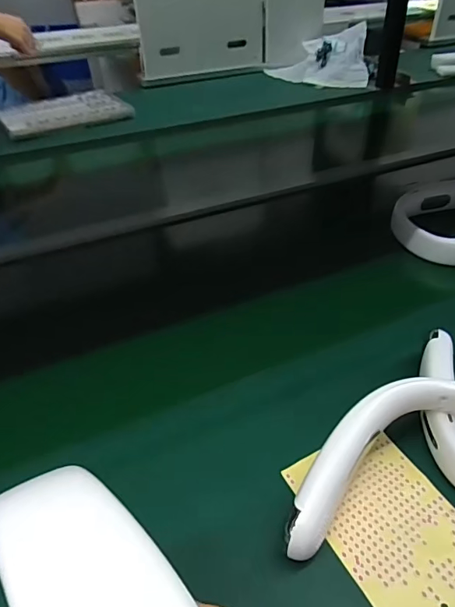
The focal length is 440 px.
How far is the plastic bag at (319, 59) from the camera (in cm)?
144.2
